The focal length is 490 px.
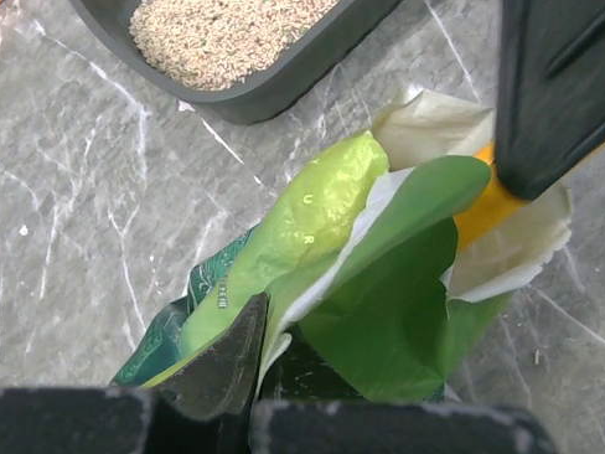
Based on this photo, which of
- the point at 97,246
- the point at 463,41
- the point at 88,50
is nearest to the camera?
the point at 463,41

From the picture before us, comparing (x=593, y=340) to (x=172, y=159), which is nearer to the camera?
(x=593, y=340)

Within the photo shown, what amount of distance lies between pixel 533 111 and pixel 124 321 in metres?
0.314

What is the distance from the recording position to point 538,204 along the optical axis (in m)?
0.192

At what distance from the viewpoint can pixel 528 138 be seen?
5.56 inches

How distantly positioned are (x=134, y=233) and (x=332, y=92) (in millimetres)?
191

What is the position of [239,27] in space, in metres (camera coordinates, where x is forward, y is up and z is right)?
(0.418, 0.169, -0.053)

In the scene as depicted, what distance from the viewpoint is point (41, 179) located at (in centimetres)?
43.1

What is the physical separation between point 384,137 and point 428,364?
8.6 cm

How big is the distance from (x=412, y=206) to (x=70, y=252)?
1.140ft

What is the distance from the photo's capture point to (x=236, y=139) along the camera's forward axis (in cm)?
38.9

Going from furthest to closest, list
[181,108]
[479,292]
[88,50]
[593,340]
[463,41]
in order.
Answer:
1. [88,50]
2. [181,108]
3. [463,41]
4. [593,340]
5. [479,292]

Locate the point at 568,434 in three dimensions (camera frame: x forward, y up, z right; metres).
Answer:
(0.262, -0.114, 0.146)

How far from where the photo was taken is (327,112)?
0.376 meters

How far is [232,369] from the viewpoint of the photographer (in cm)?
8.9

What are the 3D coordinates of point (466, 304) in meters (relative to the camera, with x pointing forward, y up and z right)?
(0.183, -0.029, 0.062)

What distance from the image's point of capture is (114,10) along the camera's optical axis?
45.2 centimetres

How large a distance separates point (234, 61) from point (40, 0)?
272 millimetres

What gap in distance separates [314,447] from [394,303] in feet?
0.462

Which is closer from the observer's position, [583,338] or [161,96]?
[583,338]

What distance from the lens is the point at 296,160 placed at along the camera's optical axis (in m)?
0.367

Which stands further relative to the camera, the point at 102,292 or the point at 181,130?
the point at 181,130

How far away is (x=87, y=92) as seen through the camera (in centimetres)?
45.4
